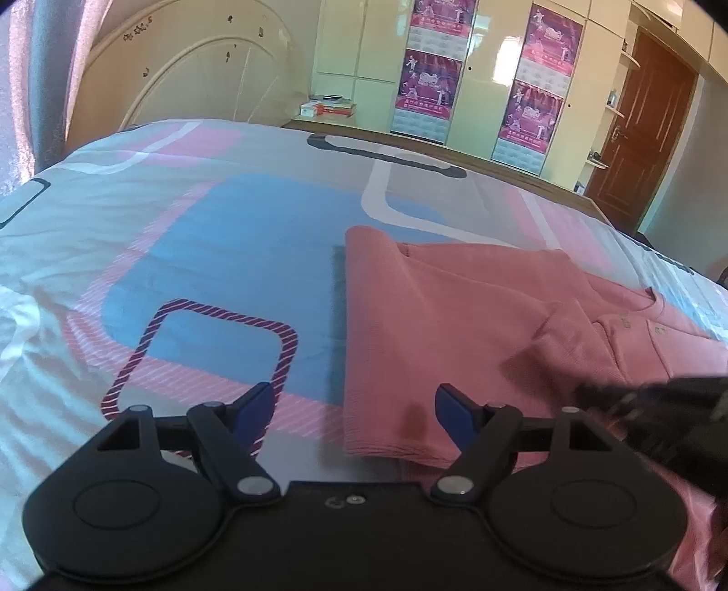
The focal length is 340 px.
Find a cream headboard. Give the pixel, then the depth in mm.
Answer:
[182,68], 760 mm

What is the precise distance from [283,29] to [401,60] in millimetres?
909

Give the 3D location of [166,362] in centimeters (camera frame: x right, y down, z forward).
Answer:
(-12.2, 3.3, 18.8)

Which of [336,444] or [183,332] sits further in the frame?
[183,332]

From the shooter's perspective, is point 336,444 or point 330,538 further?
point 336,444

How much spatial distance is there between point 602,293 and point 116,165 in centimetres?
63.6

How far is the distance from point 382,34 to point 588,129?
1.636 m

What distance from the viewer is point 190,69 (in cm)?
79.6

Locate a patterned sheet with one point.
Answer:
[205,255]

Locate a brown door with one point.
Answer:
(637, 127)

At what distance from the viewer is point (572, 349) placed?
0.675 feet

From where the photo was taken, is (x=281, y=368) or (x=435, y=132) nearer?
(x=281, y=368)

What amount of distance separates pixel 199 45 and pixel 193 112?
0.839 feet

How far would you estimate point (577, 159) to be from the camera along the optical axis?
2004 millimetres

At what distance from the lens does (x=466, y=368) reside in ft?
0.659

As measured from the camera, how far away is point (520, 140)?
2031mm

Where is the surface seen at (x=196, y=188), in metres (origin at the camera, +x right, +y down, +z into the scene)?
(-0.182, -0.137, 0.333)

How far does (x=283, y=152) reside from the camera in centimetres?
43.0

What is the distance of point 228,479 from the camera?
0.198 feet

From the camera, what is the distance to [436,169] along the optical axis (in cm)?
47.0
